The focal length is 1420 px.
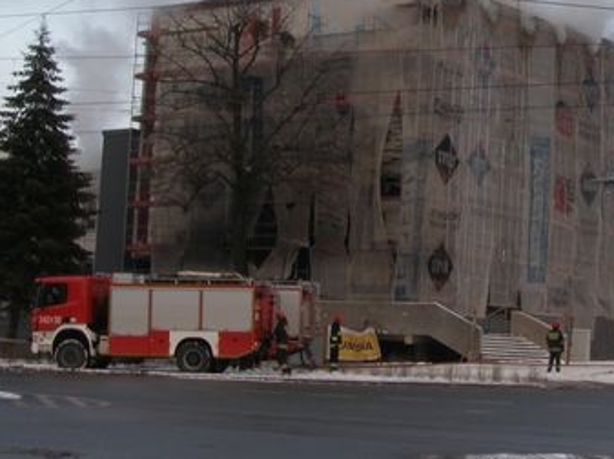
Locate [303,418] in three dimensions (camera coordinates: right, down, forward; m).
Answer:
(-0.04, 3.14, 24.16)

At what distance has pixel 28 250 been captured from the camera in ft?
181

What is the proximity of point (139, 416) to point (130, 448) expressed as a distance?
19.3ft

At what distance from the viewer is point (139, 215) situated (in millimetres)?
64316

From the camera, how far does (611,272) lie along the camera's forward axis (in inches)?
2500

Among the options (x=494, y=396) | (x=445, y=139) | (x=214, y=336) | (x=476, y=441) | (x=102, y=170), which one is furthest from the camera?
(x=102, y=170)

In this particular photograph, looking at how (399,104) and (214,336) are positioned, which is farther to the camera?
(399,104)

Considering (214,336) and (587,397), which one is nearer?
(587,397)

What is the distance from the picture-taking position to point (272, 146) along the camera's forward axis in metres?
54.2

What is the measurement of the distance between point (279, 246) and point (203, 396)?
27365 mm

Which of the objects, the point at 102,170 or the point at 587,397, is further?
the point at 102,170

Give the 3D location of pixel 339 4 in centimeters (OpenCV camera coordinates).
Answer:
(130, -910, 5714)

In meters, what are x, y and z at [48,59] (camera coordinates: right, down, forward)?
(-10.16, -6.73, 56.62)

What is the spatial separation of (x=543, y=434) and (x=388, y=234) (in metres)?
33.9

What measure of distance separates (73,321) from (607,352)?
85.3ft

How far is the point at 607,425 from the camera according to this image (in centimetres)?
2383

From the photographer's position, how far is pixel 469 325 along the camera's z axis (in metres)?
50.8

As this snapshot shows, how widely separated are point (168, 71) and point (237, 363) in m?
17.1

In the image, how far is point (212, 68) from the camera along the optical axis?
55.3m

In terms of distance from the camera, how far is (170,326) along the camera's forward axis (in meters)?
44.5

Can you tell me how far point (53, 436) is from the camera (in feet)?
63.5

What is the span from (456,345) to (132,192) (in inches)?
844

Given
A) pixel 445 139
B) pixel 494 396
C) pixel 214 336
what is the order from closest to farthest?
pixel 494 396 → pixel 214 336 → pixel 445 139
